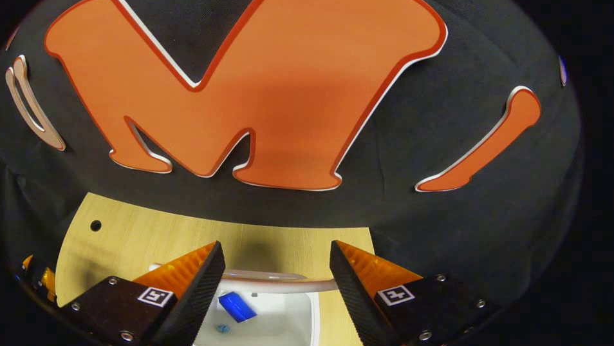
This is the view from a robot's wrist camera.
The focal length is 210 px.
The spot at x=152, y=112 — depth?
I'd estimate 14.4 cm.
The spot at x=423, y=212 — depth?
I'd estimate 46.8 cm.
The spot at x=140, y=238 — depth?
I'd estimate 43.4 cm.
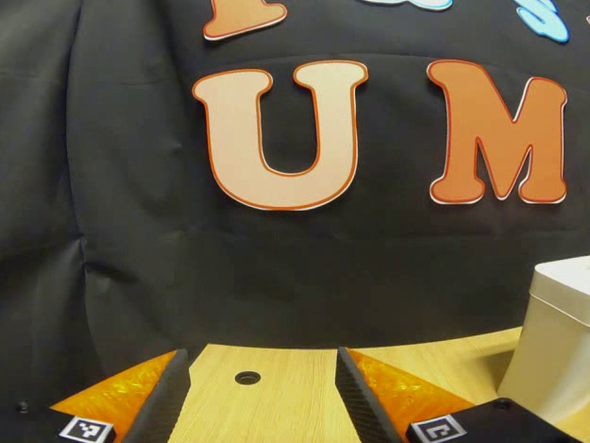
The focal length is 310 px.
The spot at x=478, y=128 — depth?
I'd estimate 47.5 cm.
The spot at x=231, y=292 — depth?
I'd estimate 62.8 cm.
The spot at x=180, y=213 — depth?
I'd estimate 61.8 cm.
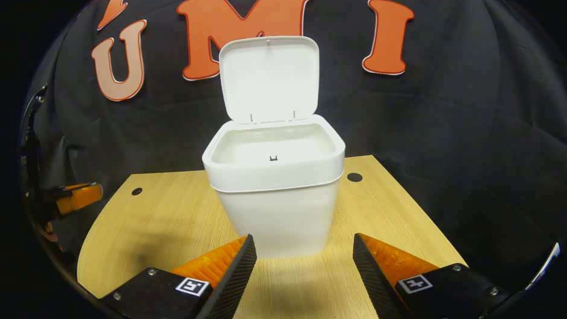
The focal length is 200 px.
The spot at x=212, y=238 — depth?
I'd estimate 43.8 cm.
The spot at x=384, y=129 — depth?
I'd estimate 61.9 cm.
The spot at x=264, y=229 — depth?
I'd estimate 30.5 cm.
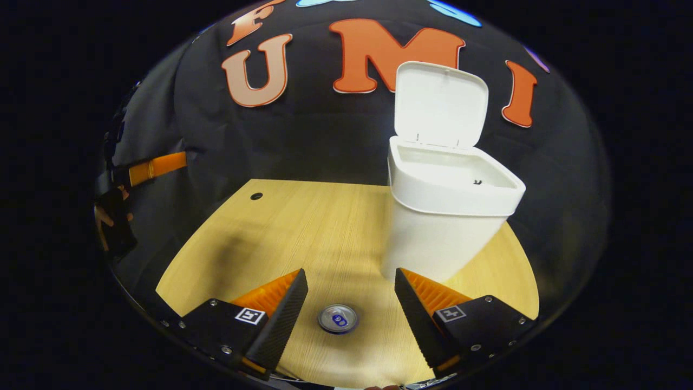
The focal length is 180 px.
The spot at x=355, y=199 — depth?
I'd estimate 60.3 cm.
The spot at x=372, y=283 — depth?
I'd estimate 34.4 cm.
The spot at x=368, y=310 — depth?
I'd estimate 28.5 cm.
